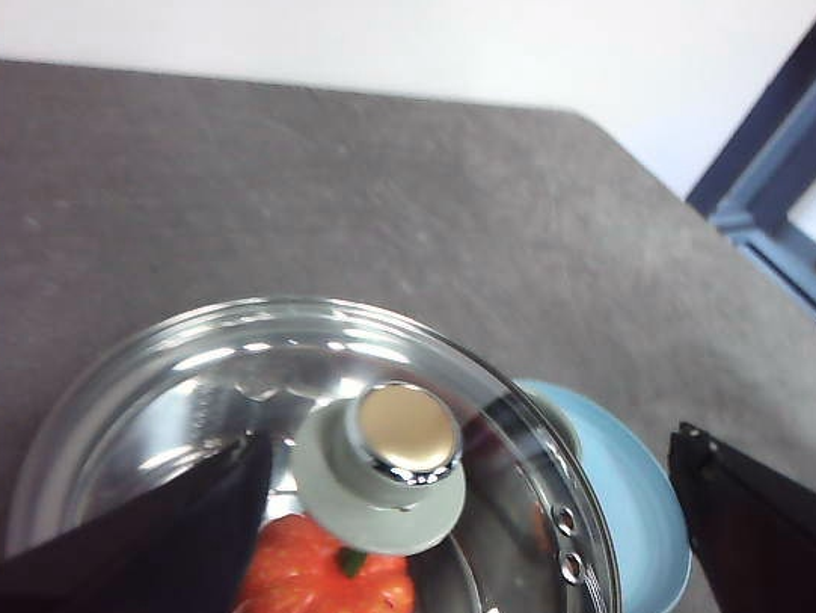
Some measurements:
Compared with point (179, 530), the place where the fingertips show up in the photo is higher.
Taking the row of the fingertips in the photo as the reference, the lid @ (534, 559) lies below it.
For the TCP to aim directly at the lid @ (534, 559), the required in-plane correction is 3.0 centimeters to the right and 16.2 centimeters down.
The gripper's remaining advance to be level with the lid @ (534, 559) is 16.0 centimeters.
